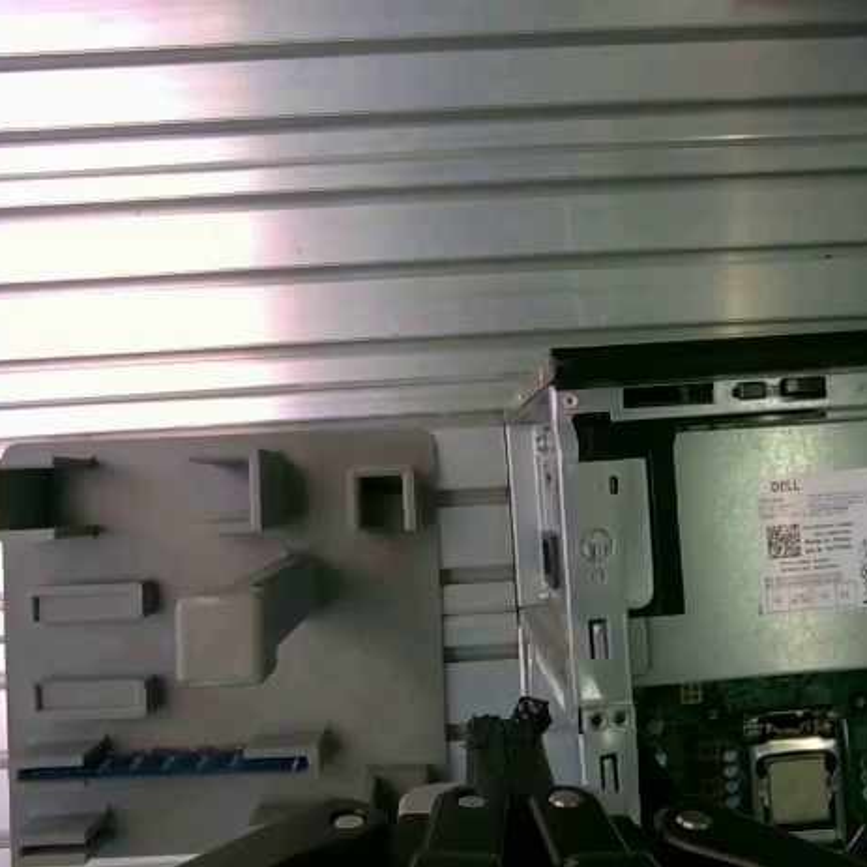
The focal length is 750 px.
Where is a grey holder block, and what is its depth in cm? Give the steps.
Position in the image: (231, 628)
Opposite edges: (229, 585), (268, 674)
Size in pixels = sqrt((268 - 229)^2 + (674 - 585)^2) = 97 px
True size: about 3.1 cm
Distance = focal length * true size / size in pixels = 750 * 3.1 / 97 = 24.0 cm
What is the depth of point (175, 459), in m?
0.373
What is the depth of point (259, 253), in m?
0.384
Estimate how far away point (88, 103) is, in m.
0.385
